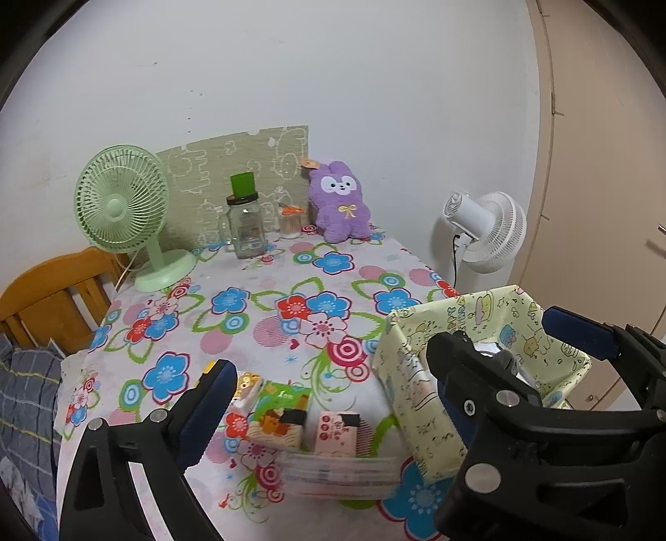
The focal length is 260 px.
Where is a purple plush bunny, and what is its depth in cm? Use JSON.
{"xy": [343, 217], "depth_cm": 57.5}
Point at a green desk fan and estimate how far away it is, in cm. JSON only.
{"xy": [125, 220], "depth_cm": 33.0}
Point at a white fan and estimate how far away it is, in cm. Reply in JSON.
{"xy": [491, 224], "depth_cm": 67.3}
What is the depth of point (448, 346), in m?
0.085
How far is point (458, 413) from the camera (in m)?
0.068
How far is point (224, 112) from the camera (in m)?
0.464
